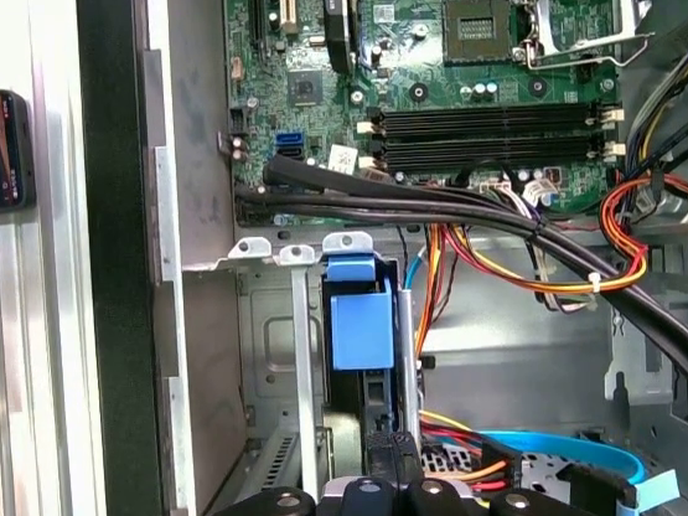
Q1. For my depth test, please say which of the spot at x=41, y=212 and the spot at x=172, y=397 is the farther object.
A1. spot at x=41, y=212

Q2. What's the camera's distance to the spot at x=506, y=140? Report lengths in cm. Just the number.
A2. 30.0

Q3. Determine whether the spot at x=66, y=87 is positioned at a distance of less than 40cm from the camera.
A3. yes

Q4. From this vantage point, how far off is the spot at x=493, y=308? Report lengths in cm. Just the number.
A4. 32.6

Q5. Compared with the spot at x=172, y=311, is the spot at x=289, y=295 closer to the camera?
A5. no

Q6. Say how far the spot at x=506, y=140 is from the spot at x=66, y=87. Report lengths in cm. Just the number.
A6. 29.3

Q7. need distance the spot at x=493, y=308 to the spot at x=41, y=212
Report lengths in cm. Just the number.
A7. 31.4

